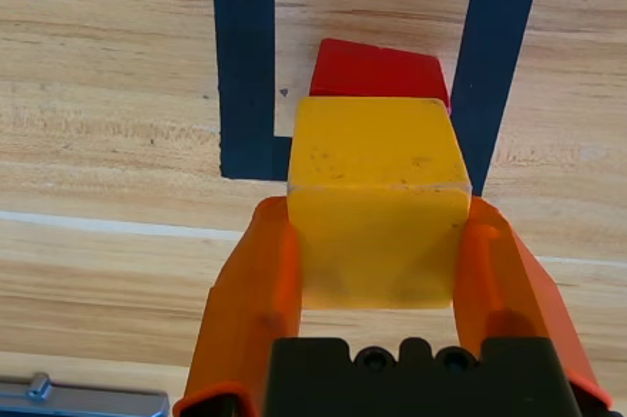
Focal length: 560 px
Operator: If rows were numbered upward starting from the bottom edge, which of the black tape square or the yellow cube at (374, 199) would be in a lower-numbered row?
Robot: The yellow cube.
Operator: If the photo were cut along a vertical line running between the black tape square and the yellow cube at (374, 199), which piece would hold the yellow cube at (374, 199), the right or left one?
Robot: Right.
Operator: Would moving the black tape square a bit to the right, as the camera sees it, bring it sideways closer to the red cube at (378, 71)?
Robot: Yes.
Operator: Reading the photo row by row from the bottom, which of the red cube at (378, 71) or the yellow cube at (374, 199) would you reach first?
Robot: The yellow cube.
